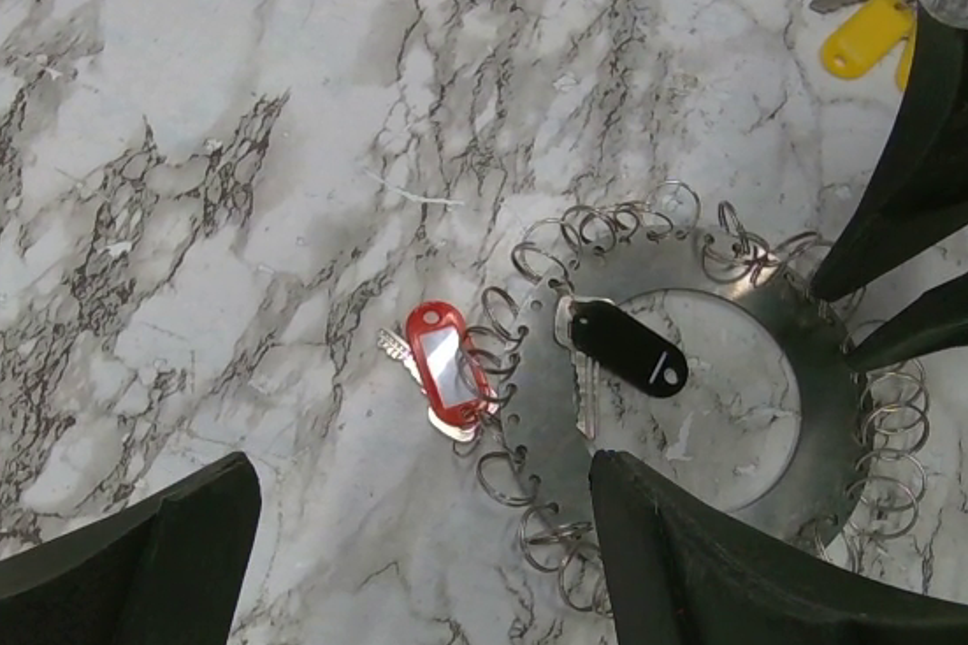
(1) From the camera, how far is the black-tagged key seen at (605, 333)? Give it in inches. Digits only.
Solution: 10.0
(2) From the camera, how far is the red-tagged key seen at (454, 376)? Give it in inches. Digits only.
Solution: 9.9
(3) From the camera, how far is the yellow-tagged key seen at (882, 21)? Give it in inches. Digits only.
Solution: 11.8
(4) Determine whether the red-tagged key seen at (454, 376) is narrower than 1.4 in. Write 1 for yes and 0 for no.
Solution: 1
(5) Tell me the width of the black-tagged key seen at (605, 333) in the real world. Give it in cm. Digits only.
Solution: 2.1
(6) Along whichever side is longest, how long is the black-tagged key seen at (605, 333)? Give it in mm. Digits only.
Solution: 49
